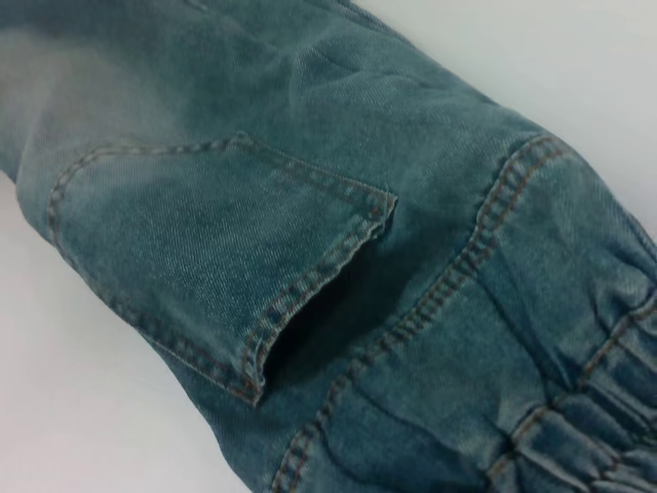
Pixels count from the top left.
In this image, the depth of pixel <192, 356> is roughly 24 cm.
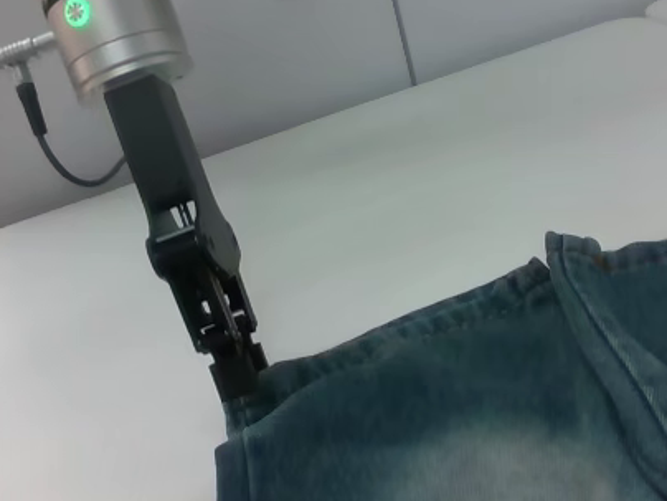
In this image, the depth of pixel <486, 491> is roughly 39 cm.
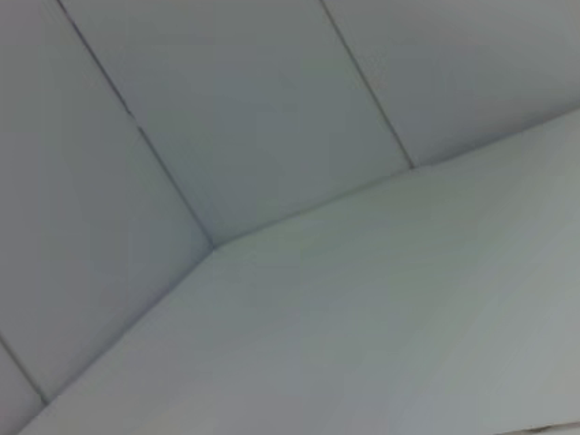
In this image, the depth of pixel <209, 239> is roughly 130 cm.
